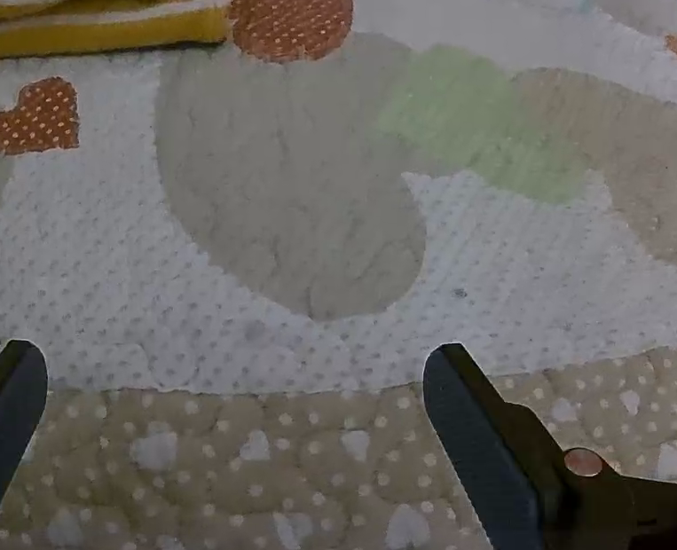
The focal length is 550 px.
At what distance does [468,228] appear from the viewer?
0.187 meters

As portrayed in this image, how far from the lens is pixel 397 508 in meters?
0.142

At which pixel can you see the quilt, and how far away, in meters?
[334,208], 0.183 meters

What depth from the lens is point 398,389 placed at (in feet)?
0.511

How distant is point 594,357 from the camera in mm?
169

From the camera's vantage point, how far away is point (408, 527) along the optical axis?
14.0 cm

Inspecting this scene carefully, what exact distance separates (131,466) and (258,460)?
35 mm

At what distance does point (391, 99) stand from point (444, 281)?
3.38 inches

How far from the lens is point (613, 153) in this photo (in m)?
0.224

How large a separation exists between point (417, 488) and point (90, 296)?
11.1 centimetres

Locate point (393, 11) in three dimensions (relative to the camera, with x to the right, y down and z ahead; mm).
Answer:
(32, -133, 258)

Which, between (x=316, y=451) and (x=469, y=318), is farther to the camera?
(x=469, y=318)

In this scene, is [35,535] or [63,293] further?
[63,293]

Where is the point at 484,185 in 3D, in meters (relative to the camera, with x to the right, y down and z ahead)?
(0.056, -0.032, 0.200)

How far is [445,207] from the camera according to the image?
0.191 metres

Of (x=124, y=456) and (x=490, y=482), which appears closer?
(x=490, y=482)

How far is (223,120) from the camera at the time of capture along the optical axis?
0.643 feet

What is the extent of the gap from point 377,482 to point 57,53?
209mm
